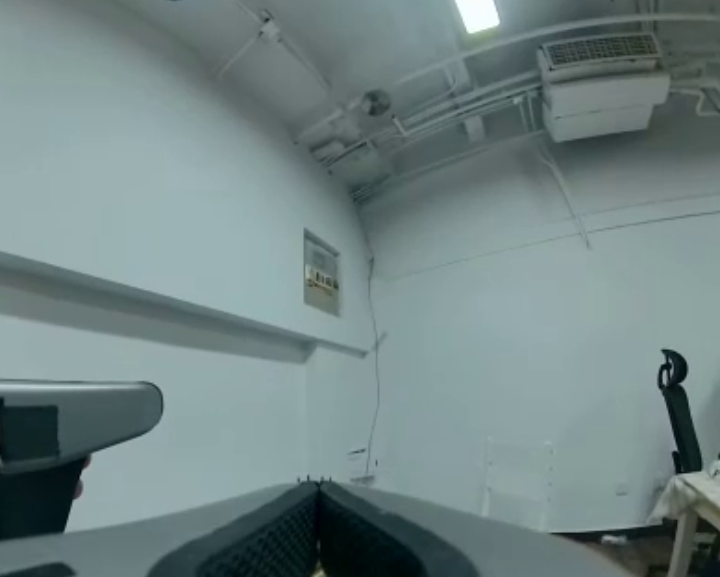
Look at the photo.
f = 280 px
Which is the more faraway one, the surface at (86,500) or the chair @ (522,481)? Answer: chair @ (522,481)
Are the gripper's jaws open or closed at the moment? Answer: The gripper looks closed, with its two dark textured fingers meeting in the middle.
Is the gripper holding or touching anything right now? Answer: No object can be seen in the gripper's grasp.
Need to know if the surface at (387,411) is further from the camera than the surface at (243,296). Answer: yes
Which one is farther, camera-wise: the surface at (300,145) or the surface at (530,359)? Answer: surface at (300,145)
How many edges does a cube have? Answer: A cube has twelve edges.
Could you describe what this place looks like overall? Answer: It is a plain room with pale walls, seen from low down through a wide, curved view. Pipes, a bright light and a boxy white unit with a grille are up at the ceiling, and an open electrical panel is set into the left wall. A black high-backed chair and part of a covered table are at the lower right.
Tell me the distance from the camera to the surface at (234,282). In m, please. Number only. Answer: 1.19
